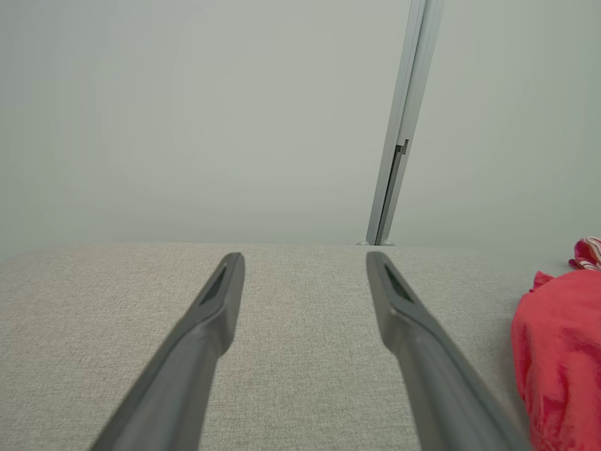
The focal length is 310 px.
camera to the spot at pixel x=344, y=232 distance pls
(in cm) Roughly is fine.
approximately 73 centimeters
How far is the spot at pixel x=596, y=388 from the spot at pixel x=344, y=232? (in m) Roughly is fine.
approximately 0.56 meters
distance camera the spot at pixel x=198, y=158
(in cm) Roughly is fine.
approximately 61 centimeters
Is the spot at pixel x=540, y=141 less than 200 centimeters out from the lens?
yes
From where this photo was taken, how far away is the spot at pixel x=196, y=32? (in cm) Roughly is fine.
approximately 51 centimeters
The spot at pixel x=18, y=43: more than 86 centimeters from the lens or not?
no
